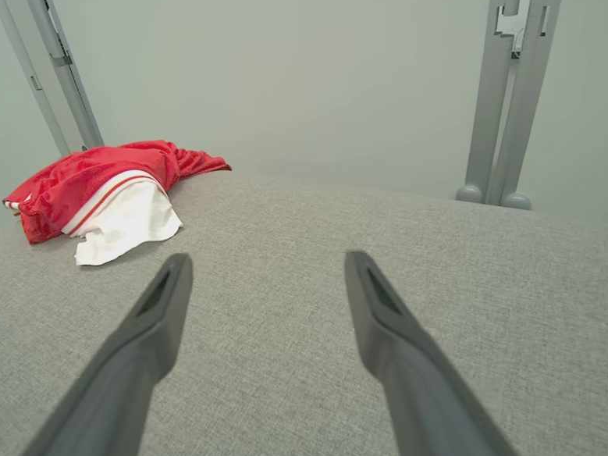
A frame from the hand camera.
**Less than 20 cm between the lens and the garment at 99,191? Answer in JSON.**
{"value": false}

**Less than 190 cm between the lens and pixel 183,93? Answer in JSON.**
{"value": true}

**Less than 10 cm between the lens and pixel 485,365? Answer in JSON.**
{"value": false}

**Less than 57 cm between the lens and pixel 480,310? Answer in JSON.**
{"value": true}

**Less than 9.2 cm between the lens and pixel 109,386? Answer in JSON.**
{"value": true}

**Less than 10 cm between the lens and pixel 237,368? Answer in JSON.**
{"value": false}

